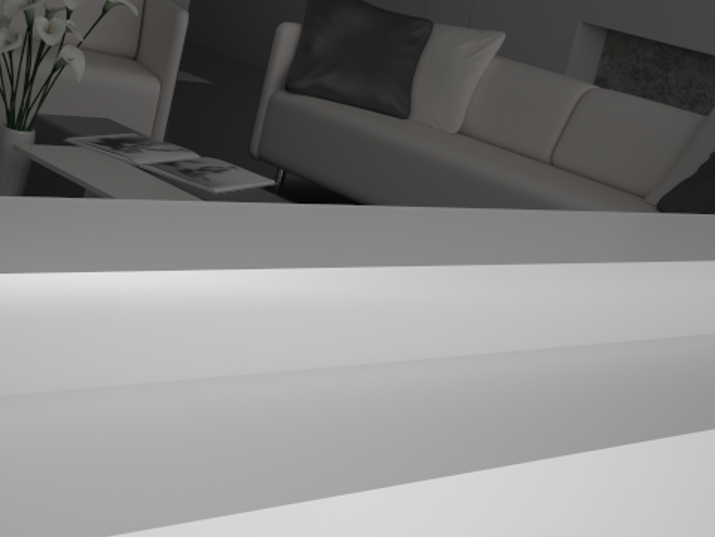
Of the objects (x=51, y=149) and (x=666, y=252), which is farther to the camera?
(x=51, y=149)

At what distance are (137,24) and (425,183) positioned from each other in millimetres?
1477

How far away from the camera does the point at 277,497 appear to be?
571 millimetres

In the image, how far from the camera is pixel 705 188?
4456 millimetres

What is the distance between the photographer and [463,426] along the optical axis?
711mm

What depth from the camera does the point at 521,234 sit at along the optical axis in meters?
0.93

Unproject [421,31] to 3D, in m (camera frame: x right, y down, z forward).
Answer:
(0.27, -1.02, 5.62)

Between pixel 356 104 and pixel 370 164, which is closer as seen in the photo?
pixel 370 164

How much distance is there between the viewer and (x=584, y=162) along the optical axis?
17.0ft

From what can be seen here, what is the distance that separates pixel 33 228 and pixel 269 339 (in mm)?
141

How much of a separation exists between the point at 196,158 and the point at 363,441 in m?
3.38

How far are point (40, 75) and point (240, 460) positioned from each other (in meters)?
4.45

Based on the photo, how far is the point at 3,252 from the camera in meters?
0.60

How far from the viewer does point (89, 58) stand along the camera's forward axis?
5094 mm

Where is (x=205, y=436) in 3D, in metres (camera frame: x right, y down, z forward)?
(-0.07, 0.08, 0.61)

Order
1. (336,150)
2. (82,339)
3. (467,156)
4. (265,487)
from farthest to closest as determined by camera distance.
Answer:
(336,150) > (467,156) > (82,339) > (265,487)

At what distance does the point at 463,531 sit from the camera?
149 centimetres

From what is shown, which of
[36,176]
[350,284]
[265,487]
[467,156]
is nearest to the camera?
[265,487]

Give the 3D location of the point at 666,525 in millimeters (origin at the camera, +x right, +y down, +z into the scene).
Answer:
(407, 339, 1819)

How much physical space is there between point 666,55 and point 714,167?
2938 mm

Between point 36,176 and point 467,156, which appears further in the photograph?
point 467,156

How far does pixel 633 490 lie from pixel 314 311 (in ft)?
3.60

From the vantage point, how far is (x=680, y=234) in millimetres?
1083
